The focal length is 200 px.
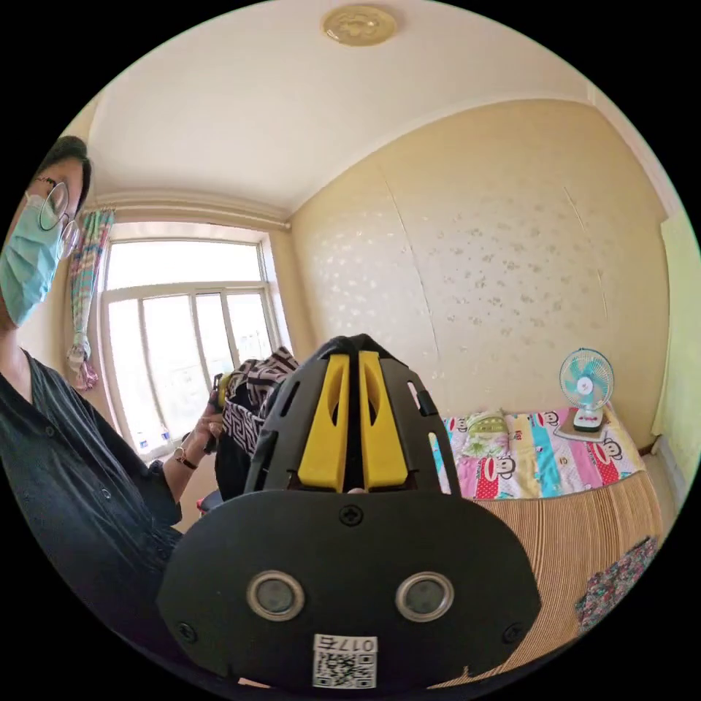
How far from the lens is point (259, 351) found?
2223 millimetres

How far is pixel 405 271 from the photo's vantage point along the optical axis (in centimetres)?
160.5

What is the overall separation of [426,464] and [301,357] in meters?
2.326

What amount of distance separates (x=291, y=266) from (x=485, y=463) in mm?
2718

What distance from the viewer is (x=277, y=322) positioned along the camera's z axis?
234.3 centimetres

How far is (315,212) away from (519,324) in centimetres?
234.8

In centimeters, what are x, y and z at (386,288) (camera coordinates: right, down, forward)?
(32.9, -62.1, 174.9)

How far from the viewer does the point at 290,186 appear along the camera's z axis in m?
1.756

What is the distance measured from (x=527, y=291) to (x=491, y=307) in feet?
0.997

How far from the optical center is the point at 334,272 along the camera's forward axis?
2.062 meters

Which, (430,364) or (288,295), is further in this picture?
(288,295)

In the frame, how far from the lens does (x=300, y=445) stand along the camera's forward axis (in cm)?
6.8

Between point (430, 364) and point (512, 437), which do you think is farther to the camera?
point (430, 364)

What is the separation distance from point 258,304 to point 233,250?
778 millimetres

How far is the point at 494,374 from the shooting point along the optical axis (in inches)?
52.35

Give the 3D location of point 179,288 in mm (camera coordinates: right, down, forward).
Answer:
(-1713, -699, 1568)

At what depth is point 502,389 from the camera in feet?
4.289

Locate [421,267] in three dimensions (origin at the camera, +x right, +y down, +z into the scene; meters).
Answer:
(0.586, -0.739, 1.517)

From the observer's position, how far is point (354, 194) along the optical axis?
1.682 m

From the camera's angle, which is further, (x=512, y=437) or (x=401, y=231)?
(x=401, y=231)

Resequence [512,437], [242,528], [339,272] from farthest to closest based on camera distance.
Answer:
[339,272], [512,437], [242,528]

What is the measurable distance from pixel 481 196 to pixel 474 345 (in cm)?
117.0

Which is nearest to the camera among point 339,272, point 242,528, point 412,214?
point 242,528
